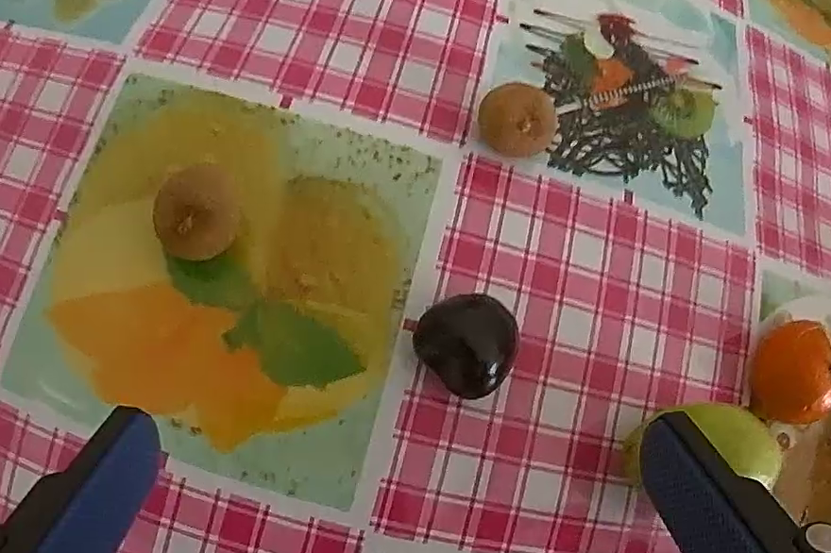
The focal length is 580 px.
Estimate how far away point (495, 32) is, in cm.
20.8
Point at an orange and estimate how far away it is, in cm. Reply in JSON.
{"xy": [797, 362], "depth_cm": 15.5}
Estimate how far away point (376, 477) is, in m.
0.153
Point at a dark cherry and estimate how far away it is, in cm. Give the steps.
Pixel: (466, 337)
Opposite edges: (433, 304), (505, 376)
Size in pixels = √((505 - 433)² + (376 - 304)²) = 102 px
True size ≈ 2.8 cm
Depth = focal length × true size / size in pixels = 580 × 2.8 / 102 = 15.9 cm
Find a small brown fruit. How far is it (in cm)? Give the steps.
Pixel: (194, 201)
Opposite edges: (186, 167), (205, 260)
Size in pixels = √((205 - 186)² + (260 - 167)²) = 95 px
True size ≈ 2.6 cm
Depth = focal length × true size / size in pixels = 580 × 2.6 / 95 = 15.9 cm
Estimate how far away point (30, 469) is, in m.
0.137
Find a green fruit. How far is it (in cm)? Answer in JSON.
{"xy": [728, 427], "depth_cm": 13.9}
